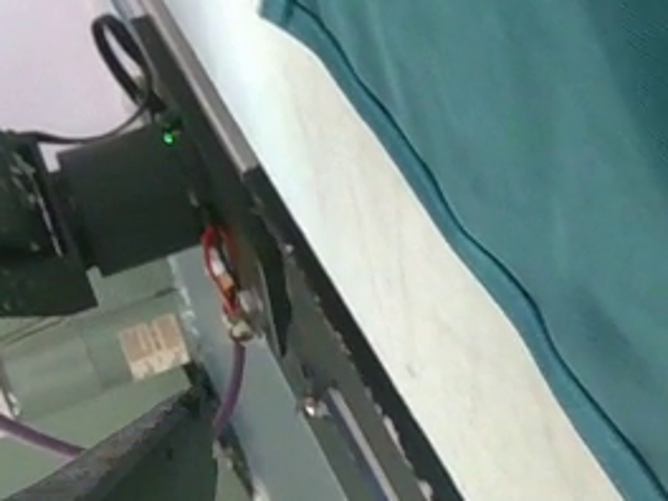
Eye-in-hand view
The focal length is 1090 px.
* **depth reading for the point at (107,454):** 120 millimeters
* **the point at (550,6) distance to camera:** 162 millimeters
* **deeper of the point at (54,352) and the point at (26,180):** the point at (54,352)
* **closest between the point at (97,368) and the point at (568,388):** the point at (568,388)
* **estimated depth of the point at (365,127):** 262 millimeters
